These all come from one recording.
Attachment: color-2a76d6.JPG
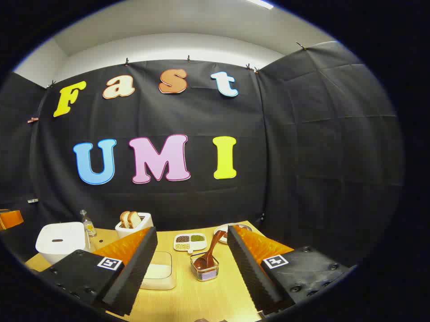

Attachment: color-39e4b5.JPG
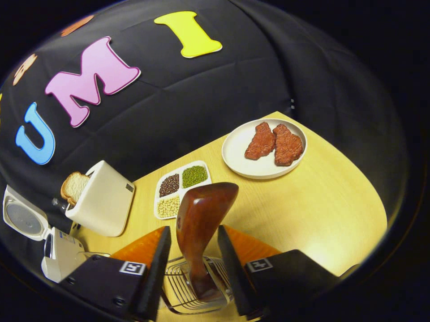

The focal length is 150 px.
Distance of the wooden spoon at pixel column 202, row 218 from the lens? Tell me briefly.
Somewhere near 2.9 in.

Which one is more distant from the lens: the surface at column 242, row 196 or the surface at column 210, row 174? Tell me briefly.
The surface at column 210, row 174 is deeper.

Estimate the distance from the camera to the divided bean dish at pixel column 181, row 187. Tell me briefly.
It's 12.5 in away.

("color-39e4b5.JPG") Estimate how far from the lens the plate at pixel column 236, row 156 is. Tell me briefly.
Somewhere near 13.0 in.

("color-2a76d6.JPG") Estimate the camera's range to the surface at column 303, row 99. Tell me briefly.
Close to 29.6 in.

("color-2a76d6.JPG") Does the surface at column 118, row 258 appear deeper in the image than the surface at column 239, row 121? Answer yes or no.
No.

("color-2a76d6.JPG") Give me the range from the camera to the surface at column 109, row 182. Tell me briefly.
Roughly 26.2 in.

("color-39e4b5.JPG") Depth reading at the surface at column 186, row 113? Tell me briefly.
18.9 in.

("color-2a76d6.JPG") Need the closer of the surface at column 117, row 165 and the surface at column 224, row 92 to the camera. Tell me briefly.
The surface at column 117, row 165.

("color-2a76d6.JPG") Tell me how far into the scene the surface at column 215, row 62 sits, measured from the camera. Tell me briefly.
Approximately 37.3 in.

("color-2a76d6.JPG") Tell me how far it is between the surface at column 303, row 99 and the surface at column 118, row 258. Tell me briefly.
Estimated: 44.2 in.

